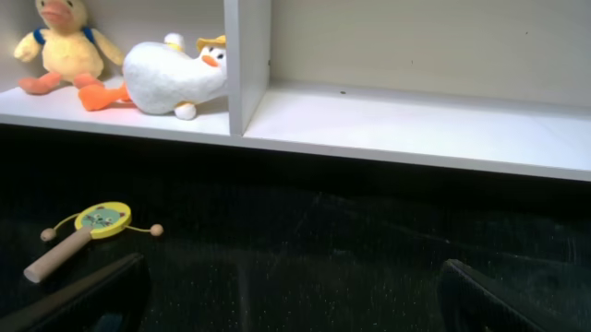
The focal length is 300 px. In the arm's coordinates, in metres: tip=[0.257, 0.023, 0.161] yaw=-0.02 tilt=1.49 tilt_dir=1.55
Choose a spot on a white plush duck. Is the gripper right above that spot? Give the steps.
White plush duck: at (173, 82)
Where the gripper would land: below the image
Error right in the image ≈ -0.134 m
Error up in the image ≈ 0.249 m
Image right, in the arm's axes = (cos(yaw), sin(yaw)) = (cos(-0.02), sin(-0.02)) = (1.000, -0.020)
Image up, in the arm's axes = (-sin(yaw), cos(yaw)) = (0.020, 1.000)
Move = error right × image right + error up × image up = -0.134 × (1.000, -0.020) + 0.249 × (0.020, 1.000) = (-0.129, 0.252) m
Target = tip + move = (0.257, 0.023) + (-0.129, 0.252) = (0.128, 0.275) m
Length of the move = √((-0.129)² + 0.252²) = 0.283 m
Lined up (within 0.02 m)? 0.283 ≥ 0.02, so no
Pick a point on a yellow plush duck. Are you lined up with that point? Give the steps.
Yellow plush duck: at (68, 41)
Where the gripper would land: below the image
Error right in the image ≈ -0.291 m
Error up in the image ≈ 0.328 m
Image right, in the arm's axes = (cos(yaw), sin(yaw)) = (cos(-0.02), sin(-0.02)) = (1.000, -0.020)
Image up, in the arm's axes = (-sin(yaw), cos(yaw)) = (0.020, 1.000)
Move = error right × image right + error up × image up = -0.291 × (1.000, -0.020) + 0.328 × (0.020, 1.000) = (-0.284, 0.334) m
Target = tip + move = (0.257, 0.023) + (-0.284, 0.334) = (-0.027, 0.357) m
Length of the move = √((-0.284)² + 0.334²) = 0.438 m
Lined up (within 0.02 m)? 0.438 ≥ 0.02, so no
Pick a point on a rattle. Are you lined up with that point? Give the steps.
Rattle: at (103, 220)
Where the gripper would land: below the image
Error right in the image ≈ -0.192 m
Error up in the image ≈ 0.155 m
Image right, in the arm's axes = (cos(yaw), sin(yaw)) = (cos(-0.02), sin(-0.02)) = (1.000, -0.020)
Image up, in the arm's axes = (-sin(yaw), cos(yaw)) = (0.020, 1.000)
Move = error right × image right + error up × image up = -0.192 × (1.000, -0.020) + 0.155 × (0.020, 1.000) = (-0.189, 0.159) m
Target = tip + move = (0.257, 0.023) + (-0.189, 0.159) = (0.068, 0.182) m
Length of the move = √((-0.189)² + 0.159²) = 0.247 m
Lined up (within 0.02 m)? 0.247 ≥ 0.02, so no
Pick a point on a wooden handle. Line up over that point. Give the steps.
Wooden handle: at (52, 259)
Where the gripper would land: below the image
Error right in the image ≈ -0.207 m
Error up in the image ≈ 0.103 m
Image right, in the arm's axes = (cos(yaw), sin(yaw)) = (cos(-0.02), sin(-0.02)) = (1.000, -0.020)
Image up, in the arm's axes = (-sin(yaw), cos(yaw)) = (0.020, 1.000)
Move = error right × image right + error up × image up = -0.207 × (1.000, -0.020) + 0.103 × (0.020, 1.000) = (-0.205, 0.107) m
Target = tip + move = (0.257, 0.023) + (-0.205, 0.107) = (0.052, 0.130) m
Length of the move = √((-0.205)² + 0.107²) = 0.231 m
Lined up already (within 0.02 m)? 0.231 ≥ 0.02, so no
